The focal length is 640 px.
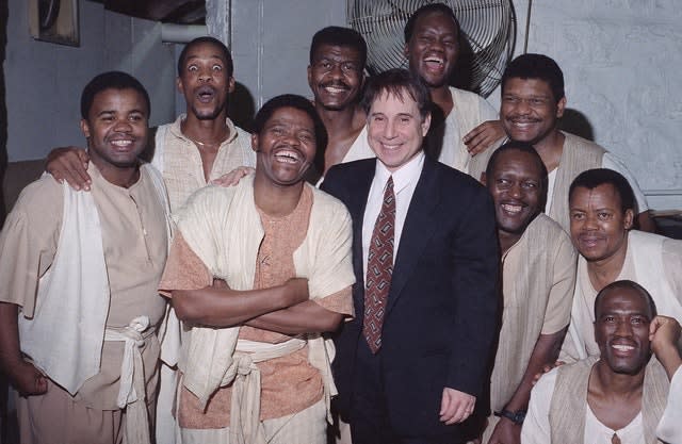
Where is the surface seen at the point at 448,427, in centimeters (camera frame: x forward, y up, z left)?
(241, -77, -40)

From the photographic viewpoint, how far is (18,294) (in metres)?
2.38

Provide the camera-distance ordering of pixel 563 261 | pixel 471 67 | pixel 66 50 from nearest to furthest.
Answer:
pixel 563 261 < pixel 471 67 < pixel 66 50

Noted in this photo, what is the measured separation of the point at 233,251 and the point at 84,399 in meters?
0.88

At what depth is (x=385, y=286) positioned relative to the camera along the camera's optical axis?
7.77 feet

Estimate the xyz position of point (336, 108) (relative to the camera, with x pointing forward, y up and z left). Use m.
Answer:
(3.24, 0.58, 0.02)

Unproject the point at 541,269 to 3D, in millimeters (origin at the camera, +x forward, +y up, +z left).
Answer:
(2715, -203, -849)

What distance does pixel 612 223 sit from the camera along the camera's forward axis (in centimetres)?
272

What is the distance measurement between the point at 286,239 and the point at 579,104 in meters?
3.28

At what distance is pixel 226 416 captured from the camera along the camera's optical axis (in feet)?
7.45

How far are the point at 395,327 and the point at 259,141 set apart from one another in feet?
2.81

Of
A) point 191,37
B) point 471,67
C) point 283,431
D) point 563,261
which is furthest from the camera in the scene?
point 191,37

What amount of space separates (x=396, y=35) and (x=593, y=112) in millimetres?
1752

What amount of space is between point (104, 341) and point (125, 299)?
180 millimetres

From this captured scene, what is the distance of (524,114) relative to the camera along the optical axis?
3.06 m

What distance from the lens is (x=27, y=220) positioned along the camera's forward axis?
236 centimetres

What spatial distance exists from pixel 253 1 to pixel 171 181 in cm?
206

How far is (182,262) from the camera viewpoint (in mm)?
2236

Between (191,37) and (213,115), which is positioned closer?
(213,115)

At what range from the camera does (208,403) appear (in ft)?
7.48

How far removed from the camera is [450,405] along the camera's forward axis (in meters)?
2.35

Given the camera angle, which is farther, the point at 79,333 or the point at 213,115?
the point at 213,115
